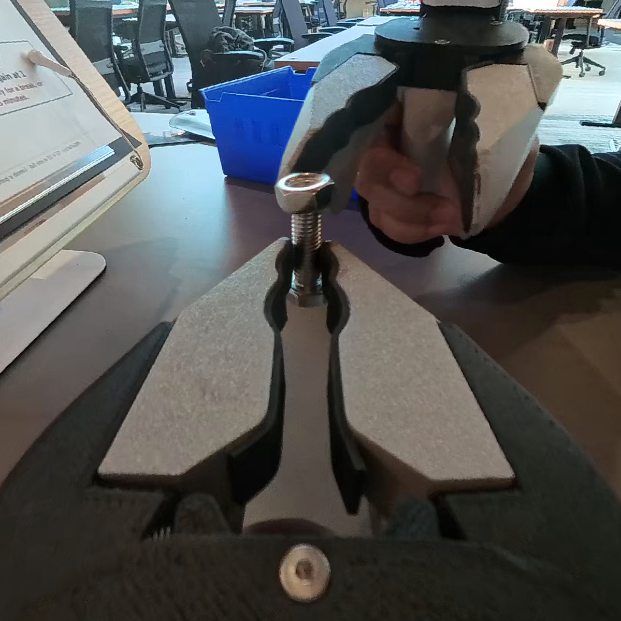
Estimate depth: pixel column 158, row 106. Report lengths in inches. Format: JSON
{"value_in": 150.4}

Is the camera more than 3 in away from the bolt @ column 306, row 258? Format: JSON
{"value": true}

What depth does the camera see the nut @ column 304, row 190 at? Report lengths in inches. Format: JSON
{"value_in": 4.8}

How far is pixel column 159, row 118 from me, looking through this camera? Report lengths in inches. Format: JSON
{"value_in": 29.5}

Seen from the camera, which is farther off, pixel column 38, row 396 or pixel column 508, row 129? Format: JSON
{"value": "pixel column 38, row 396"}

How far away does pixel column 297, row 28 sit from the point where this was shot? Report lengths in inches. Format: JSON
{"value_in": 112.7}

What's the range from the camera to pixel column 379, row 145? Report lengths in inches. Format: JSON
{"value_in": 8.6}

I need to know: is pixel column 38, row 430 over 4.3 in from the camera? Format: JSON
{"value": true}

